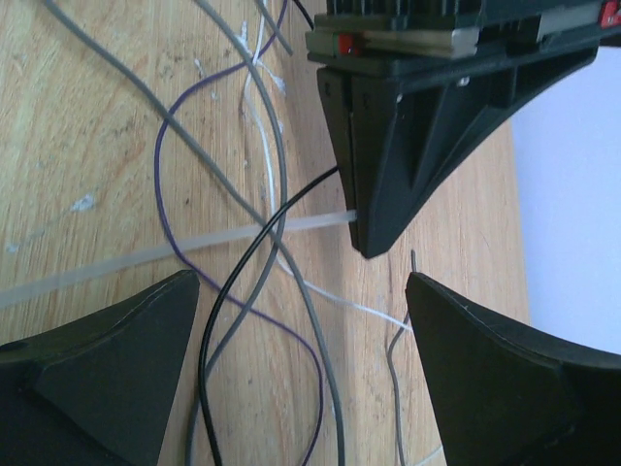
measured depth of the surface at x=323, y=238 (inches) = 8.7
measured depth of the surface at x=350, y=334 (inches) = 9.1
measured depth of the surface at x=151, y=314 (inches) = 4.1
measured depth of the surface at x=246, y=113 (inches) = 7.4
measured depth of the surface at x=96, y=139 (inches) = 5.3
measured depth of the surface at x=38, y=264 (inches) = 4.6
